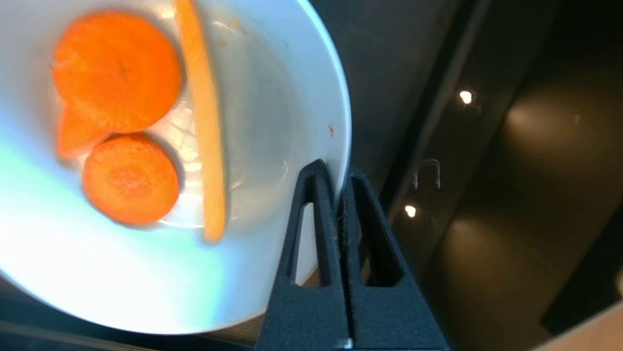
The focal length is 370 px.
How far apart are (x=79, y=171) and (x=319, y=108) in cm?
10.2

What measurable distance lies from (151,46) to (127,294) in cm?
9.5

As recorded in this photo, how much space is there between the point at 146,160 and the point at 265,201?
0.053 metres

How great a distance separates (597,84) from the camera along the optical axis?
17.1 cm

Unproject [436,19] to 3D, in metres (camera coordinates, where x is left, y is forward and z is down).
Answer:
(-0.051, 0.151, -0.063)

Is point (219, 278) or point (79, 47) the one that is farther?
point (219, 278)

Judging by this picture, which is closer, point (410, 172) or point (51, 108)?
point (51, 108)

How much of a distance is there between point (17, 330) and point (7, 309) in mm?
11

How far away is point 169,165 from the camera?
0.149 metres

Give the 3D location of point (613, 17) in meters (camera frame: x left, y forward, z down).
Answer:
(-0.131, 0.162, -0.068)

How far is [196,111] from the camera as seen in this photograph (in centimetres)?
14.4

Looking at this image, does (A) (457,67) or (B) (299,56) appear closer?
(B) (299,56)

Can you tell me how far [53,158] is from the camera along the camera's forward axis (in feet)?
0.459

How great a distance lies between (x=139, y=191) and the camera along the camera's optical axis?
0.485ft

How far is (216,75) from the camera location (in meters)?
0.144

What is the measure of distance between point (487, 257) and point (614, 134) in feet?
0.276

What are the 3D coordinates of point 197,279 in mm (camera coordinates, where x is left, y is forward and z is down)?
(49, 155, 45)

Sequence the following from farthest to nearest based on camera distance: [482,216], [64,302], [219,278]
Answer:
[482,216] → [219,278] → [64,302]

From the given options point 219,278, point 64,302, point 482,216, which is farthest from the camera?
point 482,216

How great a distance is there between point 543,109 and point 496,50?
38 mm

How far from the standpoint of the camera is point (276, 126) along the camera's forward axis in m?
0.153

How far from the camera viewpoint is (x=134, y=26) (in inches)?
5.05

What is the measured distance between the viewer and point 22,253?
0.121 m
